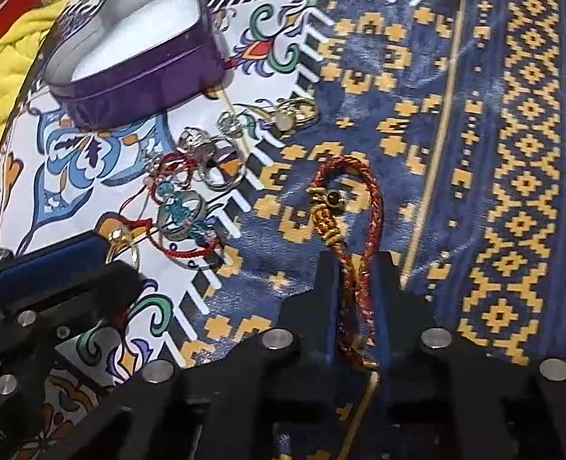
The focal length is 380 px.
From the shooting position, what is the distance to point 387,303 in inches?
3.68

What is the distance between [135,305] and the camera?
0.136m

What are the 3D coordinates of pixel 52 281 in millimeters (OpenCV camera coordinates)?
(-94, 24, 134)

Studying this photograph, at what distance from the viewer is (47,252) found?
133 millimetres

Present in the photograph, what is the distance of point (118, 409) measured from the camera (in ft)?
0.211

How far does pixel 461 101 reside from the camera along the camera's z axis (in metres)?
0.137

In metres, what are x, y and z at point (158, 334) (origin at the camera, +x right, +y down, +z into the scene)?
(-0.045, 0.038, 0.129)

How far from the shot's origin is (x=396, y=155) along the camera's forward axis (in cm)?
13.5

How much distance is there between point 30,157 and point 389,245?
19.7 centimetres

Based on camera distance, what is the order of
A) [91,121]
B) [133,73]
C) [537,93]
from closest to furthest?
[537,93] < [133,73] < [91,121]

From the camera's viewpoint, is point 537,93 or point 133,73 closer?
point 537,93

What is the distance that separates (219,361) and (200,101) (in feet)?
0.434

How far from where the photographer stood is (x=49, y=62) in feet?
0.561

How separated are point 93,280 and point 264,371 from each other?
81 millimetres

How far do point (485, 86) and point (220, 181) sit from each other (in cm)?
11.6

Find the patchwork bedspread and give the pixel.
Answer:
(546, 134)

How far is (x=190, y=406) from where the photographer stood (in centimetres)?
7.0
